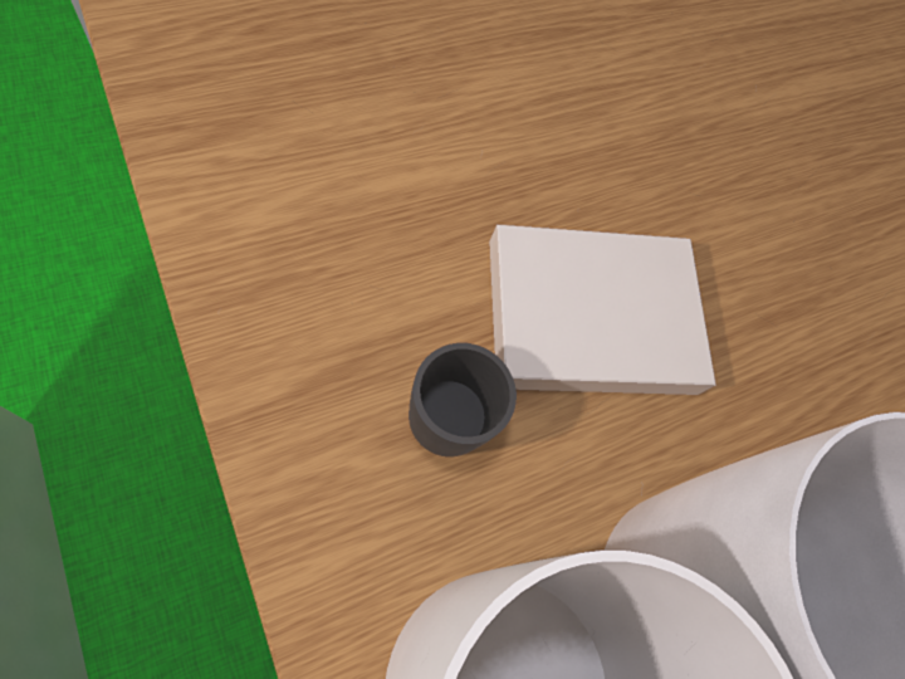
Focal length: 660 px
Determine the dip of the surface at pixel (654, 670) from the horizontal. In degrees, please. 89
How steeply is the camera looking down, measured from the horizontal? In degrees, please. 67
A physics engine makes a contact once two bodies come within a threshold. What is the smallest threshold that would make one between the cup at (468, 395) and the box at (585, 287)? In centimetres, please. 0.8
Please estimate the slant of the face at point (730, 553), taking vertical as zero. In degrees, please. 0
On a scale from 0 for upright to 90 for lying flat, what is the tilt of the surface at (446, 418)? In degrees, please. 90
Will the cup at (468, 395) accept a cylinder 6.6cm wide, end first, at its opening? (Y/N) N
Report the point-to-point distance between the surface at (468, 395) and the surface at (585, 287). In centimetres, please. 8.9
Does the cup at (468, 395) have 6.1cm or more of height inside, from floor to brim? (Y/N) N
